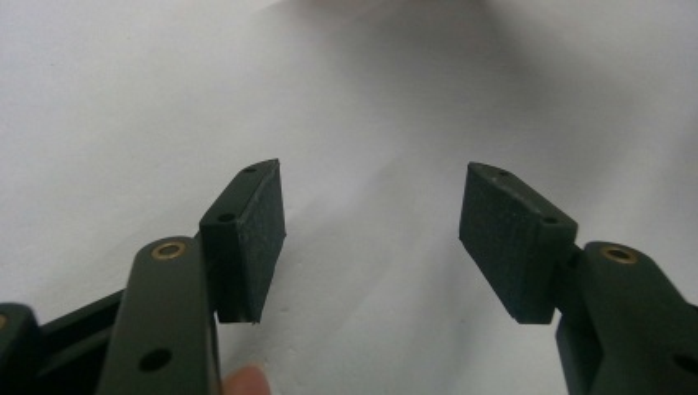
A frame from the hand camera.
**Question:** Let me know whether point (272, 22) is farther from the camera than 0.09 m. Format: JSON
**Answer:** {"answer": true}

**Question:** In the actual world, point (581, 17) is how far from point (293, 315) in m? Format: JSON
**Answer:** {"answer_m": 0.228}

**Question:** What's the 3D distance point (425, 71) to point (524, 155) in m? Format: JSON
**Answer:** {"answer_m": 0.060}

**Question:** What's the depth to point (524, 155) in m? Format: JSON
**Answer:** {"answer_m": 0.157}

**Question:** How far is point (272, 22) from point (489, 107) in m? Format: JSON
**Answer:** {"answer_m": 0.110}

**Question:** Find the distance between point (425, 71) and the camera. Answer in m. Format: JSON
**Answer:** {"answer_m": 0.172}

